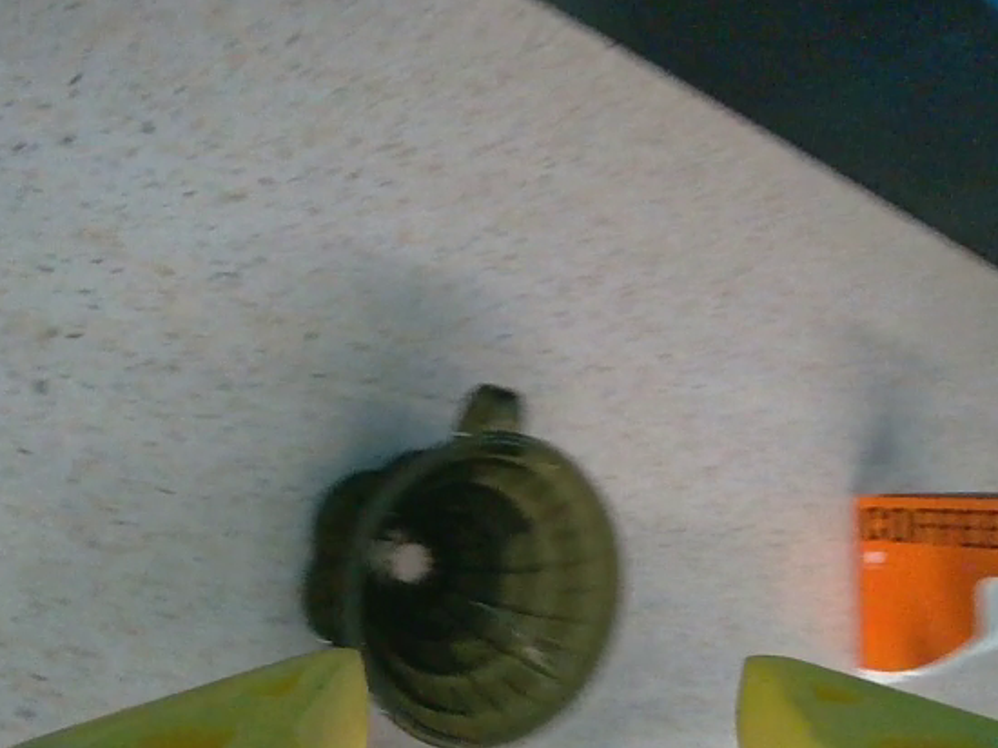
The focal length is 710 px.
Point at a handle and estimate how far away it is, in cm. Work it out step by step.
Position in the image: (494, 409)
Edges: (463, 409), (523, 409)
Size in the image = 523 - 463 = 60 px
True size: about 2.2 cm
Depth = focal length * true size / size in the image = 710 * 2.2 / 60 = 26.0 cm
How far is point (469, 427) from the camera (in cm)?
25.7
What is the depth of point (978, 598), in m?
0.399
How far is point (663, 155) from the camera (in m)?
0.406
